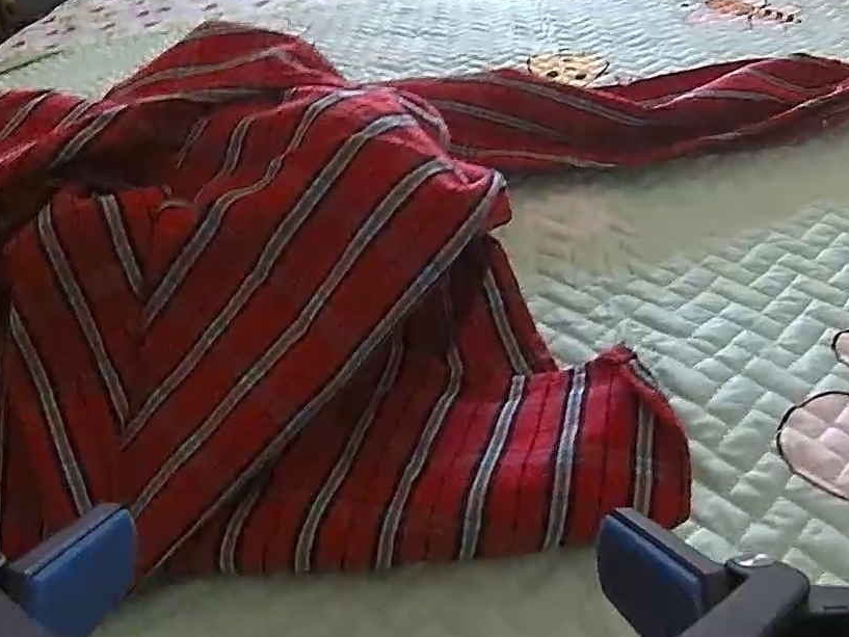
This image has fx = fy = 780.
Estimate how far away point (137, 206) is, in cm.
29.6
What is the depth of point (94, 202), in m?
0.293
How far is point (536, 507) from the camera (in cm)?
25.9
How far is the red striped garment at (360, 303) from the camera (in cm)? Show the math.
Physical size ≈ 18.7 cm
Edges: (354, 84), (369, 567)
Apparent size = √((369 − 354)² + (567 − 84)²) = 483 px
Depth = focal length × physical size / apparent size = 780 × 18.7 / 483 = 30.2 cm
